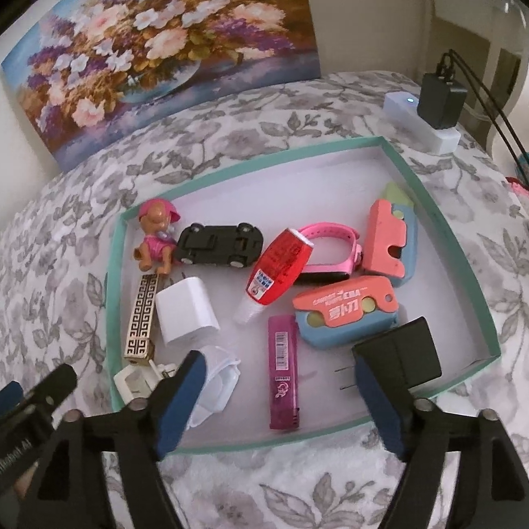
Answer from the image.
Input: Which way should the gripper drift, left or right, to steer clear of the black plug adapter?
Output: left
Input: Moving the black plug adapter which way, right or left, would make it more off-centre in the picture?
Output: right
